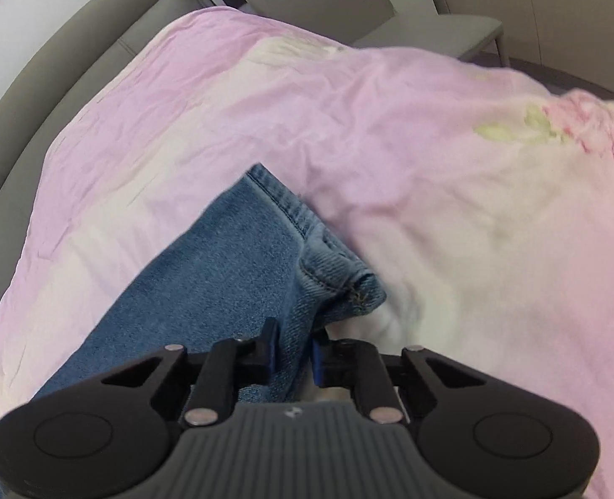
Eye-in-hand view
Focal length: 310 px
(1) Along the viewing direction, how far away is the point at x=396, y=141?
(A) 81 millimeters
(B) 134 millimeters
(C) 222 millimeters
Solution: (C)
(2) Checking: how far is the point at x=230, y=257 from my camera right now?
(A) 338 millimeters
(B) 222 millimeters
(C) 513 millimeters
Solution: (B)
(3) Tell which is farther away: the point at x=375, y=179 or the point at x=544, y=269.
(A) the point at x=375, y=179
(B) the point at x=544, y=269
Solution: (A)
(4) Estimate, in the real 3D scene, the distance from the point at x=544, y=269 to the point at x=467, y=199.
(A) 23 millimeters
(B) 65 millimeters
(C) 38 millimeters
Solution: (B)
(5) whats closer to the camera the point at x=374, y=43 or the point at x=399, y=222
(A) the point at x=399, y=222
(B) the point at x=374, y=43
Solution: (A)
